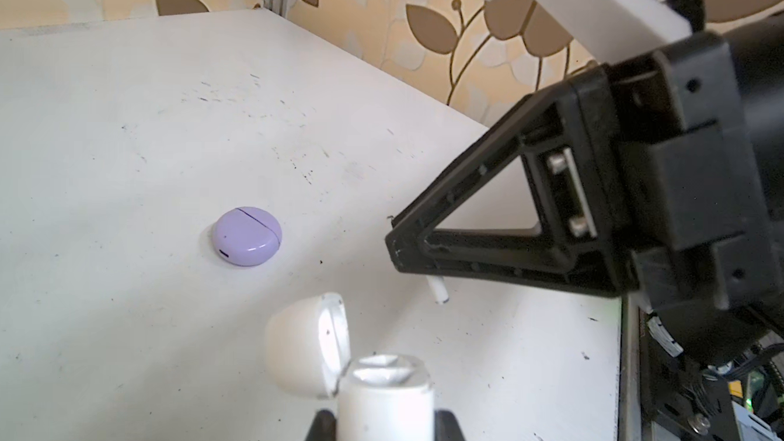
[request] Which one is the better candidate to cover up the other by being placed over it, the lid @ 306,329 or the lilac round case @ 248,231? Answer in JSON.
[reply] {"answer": "the lilac round case"}
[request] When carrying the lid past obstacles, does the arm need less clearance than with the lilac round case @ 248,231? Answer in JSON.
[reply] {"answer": "yes"}
